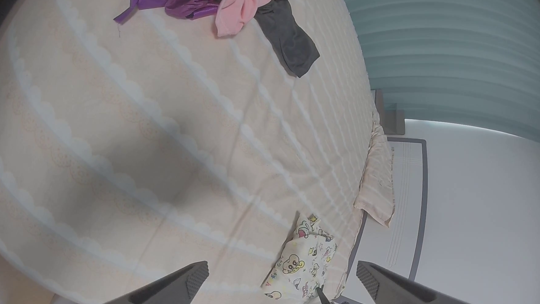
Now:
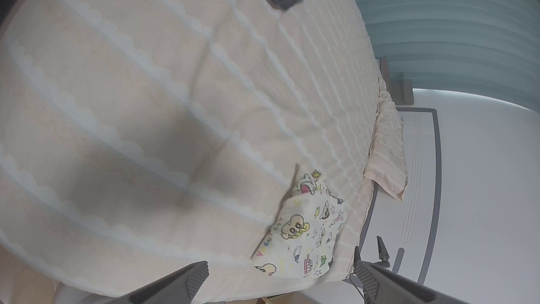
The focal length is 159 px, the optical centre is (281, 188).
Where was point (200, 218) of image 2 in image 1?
[229, 261]
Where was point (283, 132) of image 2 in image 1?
[290, 189]
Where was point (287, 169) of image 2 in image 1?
[290, 216]
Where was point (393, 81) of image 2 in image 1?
[387, 110]
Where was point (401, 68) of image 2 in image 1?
[395, 99]
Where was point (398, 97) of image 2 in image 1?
[390, 127]
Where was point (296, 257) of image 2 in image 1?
[296, 285]
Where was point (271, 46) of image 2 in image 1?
[286, 116]
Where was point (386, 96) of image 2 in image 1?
[378, 130]
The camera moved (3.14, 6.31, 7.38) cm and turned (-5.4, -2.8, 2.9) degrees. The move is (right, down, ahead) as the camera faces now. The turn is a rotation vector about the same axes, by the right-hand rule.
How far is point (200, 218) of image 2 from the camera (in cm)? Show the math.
Match in image 1: (229, 261)
Lens distortion: too large to triangulate
Depth by eye: about 17.6 cm
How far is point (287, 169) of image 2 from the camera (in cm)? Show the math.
Match in image 1: (290, 216)
Lens distortion: small
Corrected for the turn = (290, 216) rotated by (5.4, 2.8, -2.9) degrees = (299, 200)
Shift in y = 200 - 169 = 31 px
Pixels from centre = 200 - 188 = 12 px
Depth = (focal length * move down - pixels from centre * move ahead) / shift = (159 * 6.31 - 12 * 7.38) / 31 = (1003.29 - 88.56) / 31 = 914.73 / 31 = 29.5 cm
